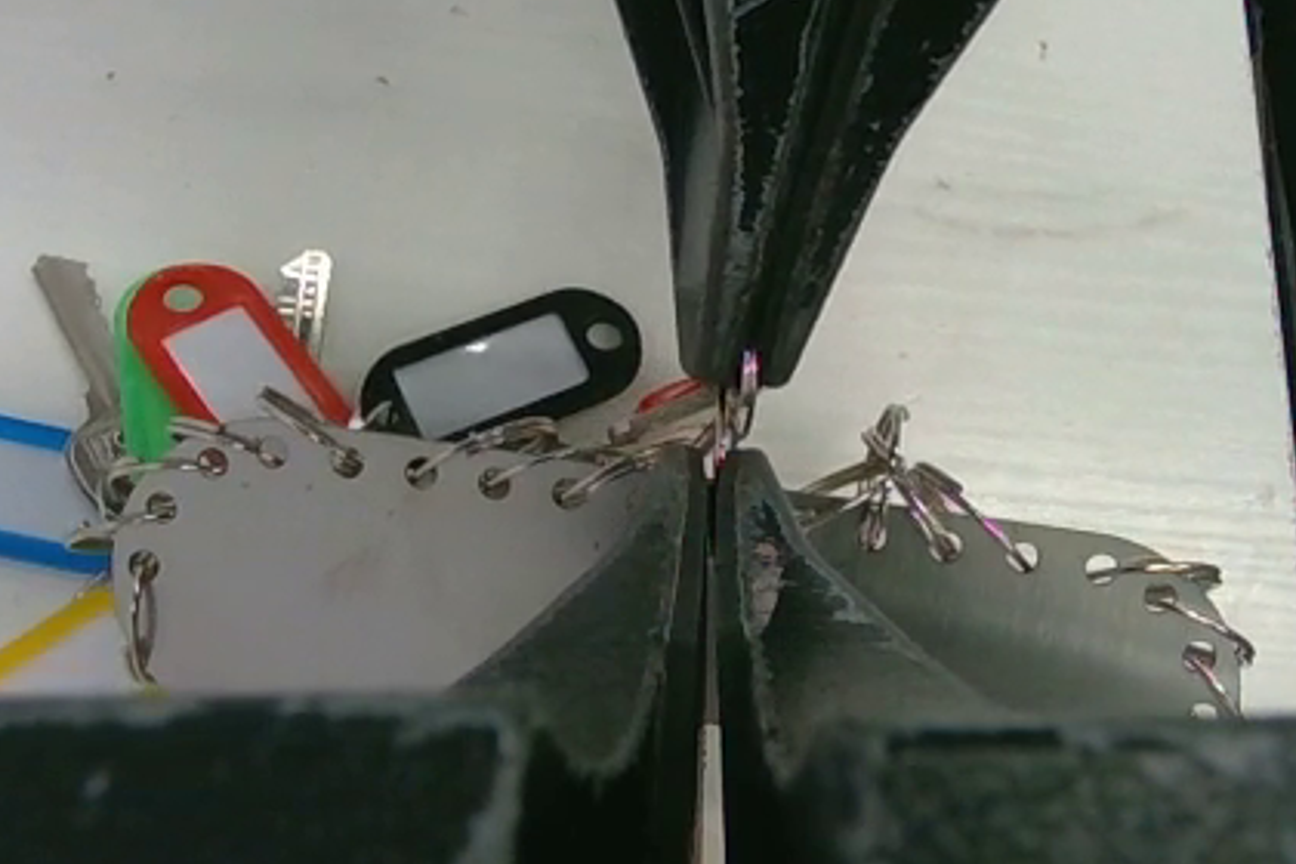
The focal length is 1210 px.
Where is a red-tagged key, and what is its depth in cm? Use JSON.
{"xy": [214, 344], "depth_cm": 19.7}
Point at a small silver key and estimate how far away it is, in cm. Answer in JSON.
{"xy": [66, 282], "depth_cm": 20.6}
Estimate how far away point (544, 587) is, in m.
0.16
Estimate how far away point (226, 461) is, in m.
0.16
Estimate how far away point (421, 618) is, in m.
0.16
